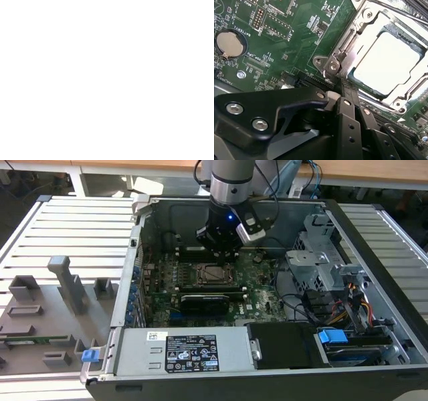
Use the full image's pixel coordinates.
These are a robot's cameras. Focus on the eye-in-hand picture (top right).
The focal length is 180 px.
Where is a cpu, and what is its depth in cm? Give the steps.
Position in the image: (390, 60)
Endpoints: (371, 87), (404, 42)
Apparent size = sqrt((404 - 371)^2 + (87 - 42)^2) = 56 px
Physical size: about 4.3 cm
Distance = focal length * physical size / apparent size = 180 * 4.3 / 56 = 13.8 cm
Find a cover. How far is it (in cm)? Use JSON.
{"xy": [370, 24], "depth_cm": 12.8}
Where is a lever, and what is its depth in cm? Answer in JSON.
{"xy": [424, 22], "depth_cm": 13.1}
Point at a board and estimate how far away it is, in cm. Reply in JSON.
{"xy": [289, 38], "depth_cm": 14.0}
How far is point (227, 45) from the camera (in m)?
0.14
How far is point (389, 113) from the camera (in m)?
0.18
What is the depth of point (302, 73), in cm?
15.4
